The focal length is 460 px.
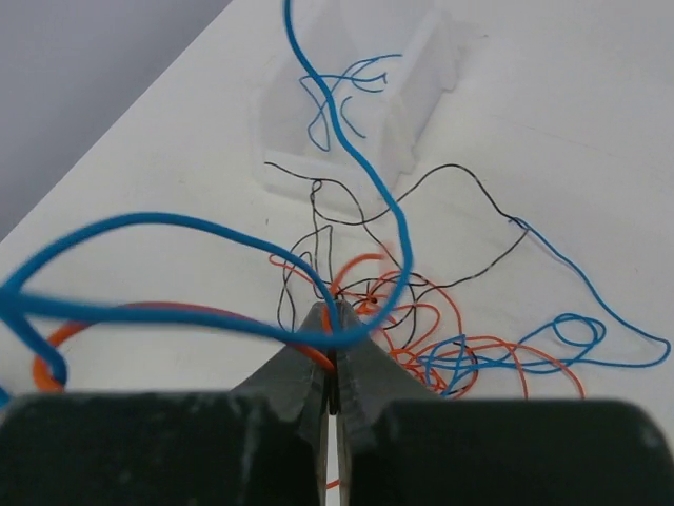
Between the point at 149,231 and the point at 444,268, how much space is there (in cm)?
28.7

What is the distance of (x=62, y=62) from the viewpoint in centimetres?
52.5

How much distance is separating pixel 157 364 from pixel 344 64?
1.052ft

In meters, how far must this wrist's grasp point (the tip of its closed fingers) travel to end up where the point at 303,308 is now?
0.197

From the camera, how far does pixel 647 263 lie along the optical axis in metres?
0.277

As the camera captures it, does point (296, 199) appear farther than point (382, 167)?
Yes

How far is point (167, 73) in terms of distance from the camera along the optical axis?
56.1 cm

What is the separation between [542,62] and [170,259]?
14.33 inches

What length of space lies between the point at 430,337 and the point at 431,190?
4.64 inches

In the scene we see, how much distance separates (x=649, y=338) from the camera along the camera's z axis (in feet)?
0.845

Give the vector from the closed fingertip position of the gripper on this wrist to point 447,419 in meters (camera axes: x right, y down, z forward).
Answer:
(0.009, -0.008, -0.118)

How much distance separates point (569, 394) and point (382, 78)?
30.9 centimetres

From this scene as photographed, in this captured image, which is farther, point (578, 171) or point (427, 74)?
point (427, 74)

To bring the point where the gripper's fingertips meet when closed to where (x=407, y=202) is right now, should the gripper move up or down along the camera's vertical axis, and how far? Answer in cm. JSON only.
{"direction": "up", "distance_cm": 5.8}

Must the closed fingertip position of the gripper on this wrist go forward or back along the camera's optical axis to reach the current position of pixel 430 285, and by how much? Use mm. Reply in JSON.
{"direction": "forward", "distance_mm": 168}

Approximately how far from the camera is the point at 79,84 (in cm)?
54.6

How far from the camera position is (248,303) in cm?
36.2

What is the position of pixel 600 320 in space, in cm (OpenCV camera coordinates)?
(15.9, 4.1, 27.1)

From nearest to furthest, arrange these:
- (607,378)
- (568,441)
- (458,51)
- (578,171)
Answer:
(568,441)
(607,378)
(578,171)
(458,51)

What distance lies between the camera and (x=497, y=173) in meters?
0.341

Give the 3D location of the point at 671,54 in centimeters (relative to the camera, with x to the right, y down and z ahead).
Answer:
(25.2, -15.0, 34.0)

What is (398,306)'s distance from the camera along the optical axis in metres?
0.318

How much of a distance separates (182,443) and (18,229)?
604mm

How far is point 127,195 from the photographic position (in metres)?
0.478

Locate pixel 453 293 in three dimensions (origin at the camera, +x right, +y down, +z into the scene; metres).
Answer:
(0.079, 0.028, 0.309)

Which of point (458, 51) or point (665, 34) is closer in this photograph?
point (665, 34)

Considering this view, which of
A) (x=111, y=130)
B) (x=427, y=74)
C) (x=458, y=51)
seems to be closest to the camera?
(x=427, y=74)
